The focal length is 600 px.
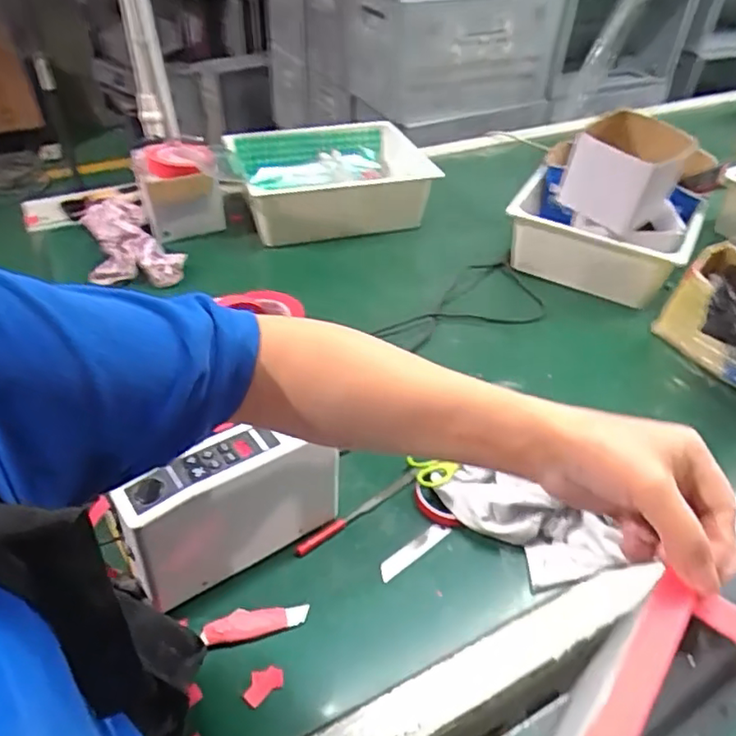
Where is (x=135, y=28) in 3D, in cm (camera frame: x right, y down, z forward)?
(-39.3, -57.3, 101.9)

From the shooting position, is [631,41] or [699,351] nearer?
[699,351]

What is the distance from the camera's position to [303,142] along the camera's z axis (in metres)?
1.210

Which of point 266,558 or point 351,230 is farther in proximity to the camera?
point 351,230

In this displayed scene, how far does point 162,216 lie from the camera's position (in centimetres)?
117.1

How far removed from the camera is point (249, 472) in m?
0.547

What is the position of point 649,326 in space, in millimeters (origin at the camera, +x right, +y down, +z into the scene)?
(470, -69, 1010)

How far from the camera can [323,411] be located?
35.6 centimetres

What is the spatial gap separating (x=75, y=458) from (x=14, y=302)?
0.265ft

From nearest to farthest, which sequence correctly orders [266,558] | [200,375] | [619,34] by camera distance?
[200,375]
[266,558]
[619,34]

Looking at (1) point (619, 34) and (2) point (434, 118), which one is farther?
(1) point (619, 34)

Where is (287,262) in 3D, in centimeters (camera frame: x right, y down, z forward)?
(-15.7, -20.5, 117.5)

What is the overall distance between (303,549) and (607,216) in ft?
2.337

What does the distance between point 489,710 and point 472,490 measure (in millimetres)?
215

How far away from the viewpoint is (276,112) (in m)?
2.531

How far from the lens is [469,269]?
1090 mm

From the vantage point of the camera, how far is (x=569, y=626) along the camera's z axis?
57.9 centimetres

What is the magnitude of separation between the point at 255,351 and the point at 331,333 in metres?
0.046

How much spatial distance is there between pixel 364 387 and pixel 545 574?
387 mm

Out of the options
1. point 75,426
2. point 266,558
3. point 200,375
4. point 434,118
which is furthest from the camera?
point 434,118

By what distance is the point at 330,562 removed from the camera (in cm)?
64.0

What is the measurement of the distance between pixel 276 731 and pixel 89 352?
0.390 meters

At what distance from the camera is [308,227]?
1.120 m
